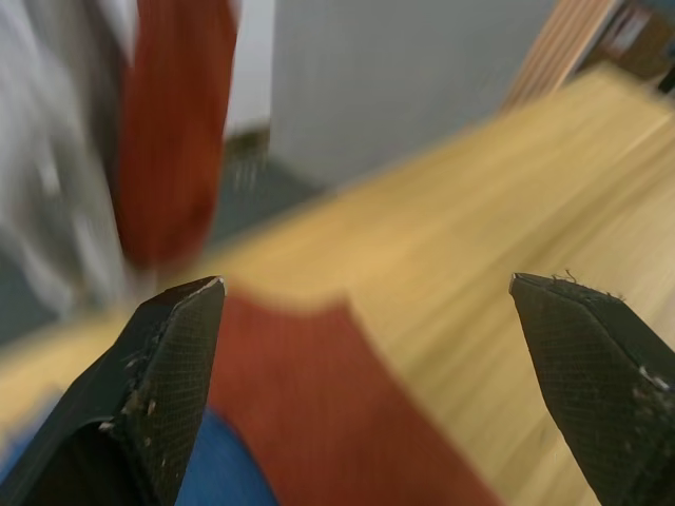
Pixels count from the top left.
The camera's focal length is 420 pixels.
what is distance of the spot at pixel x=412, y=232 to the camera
approx. 285 mm

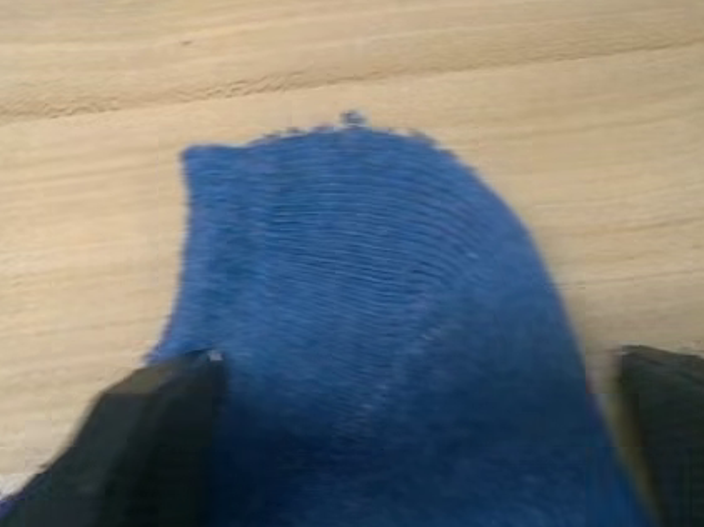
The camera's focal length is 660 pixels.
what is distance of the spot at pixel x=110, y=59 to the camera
approx. 141 mm

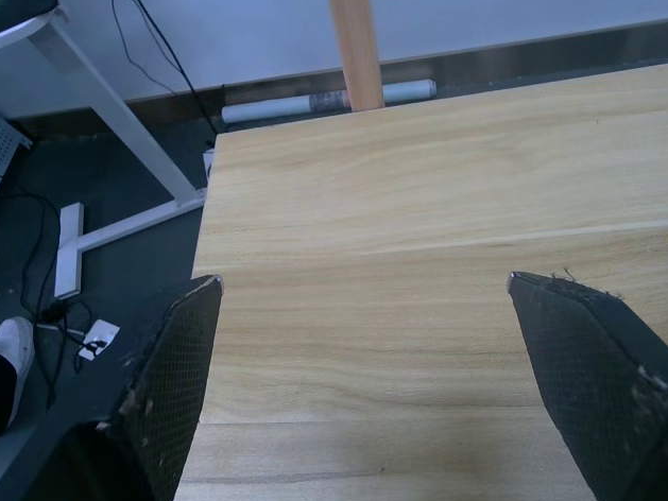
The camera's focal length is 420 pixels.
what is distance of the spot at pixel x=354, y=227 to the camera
approx. 213 mm

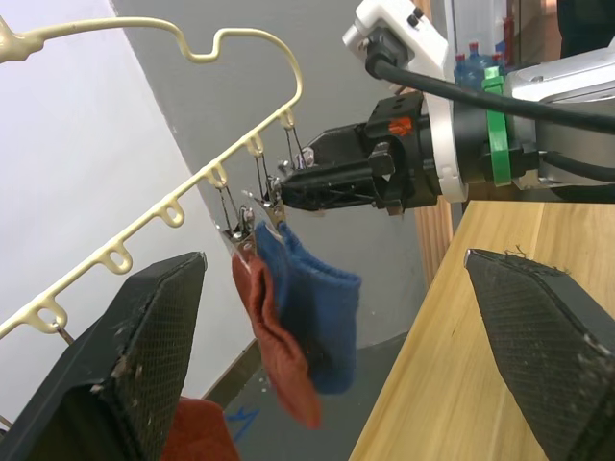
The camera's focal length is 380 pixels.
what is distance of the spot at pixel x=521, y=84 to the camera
approx. 172 mm

